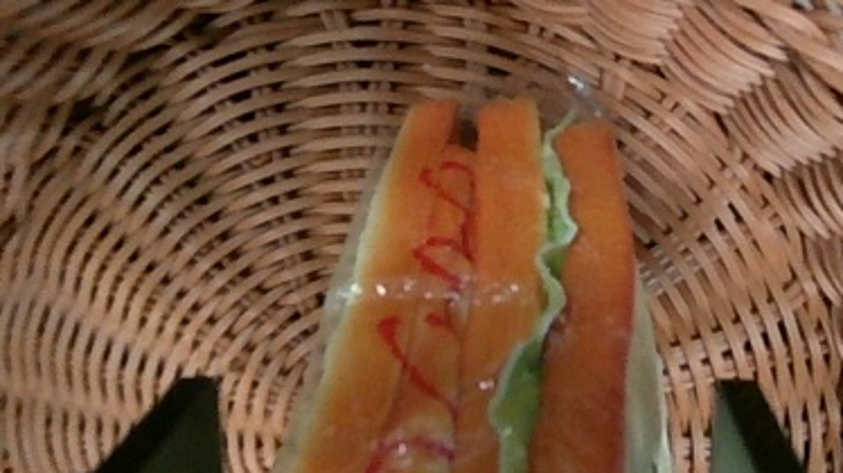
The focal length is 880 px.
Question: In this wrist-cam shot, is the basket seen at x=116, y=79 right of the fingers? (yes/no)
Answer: no

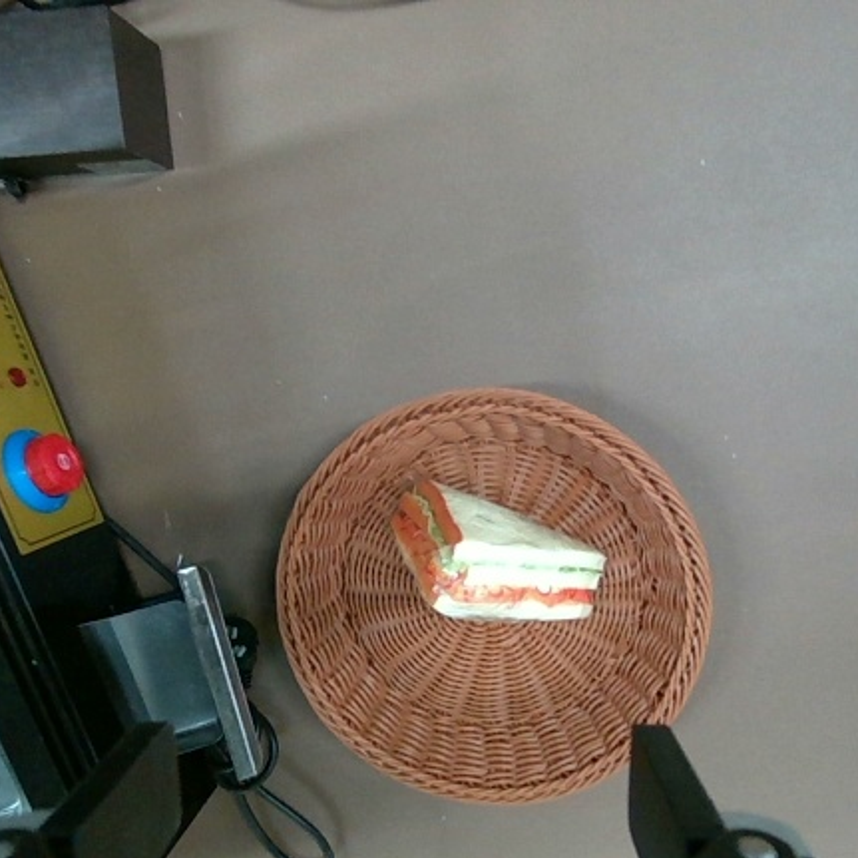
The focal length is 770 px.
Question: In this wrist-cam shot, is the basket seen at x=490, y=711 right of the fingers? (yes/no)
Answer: yes

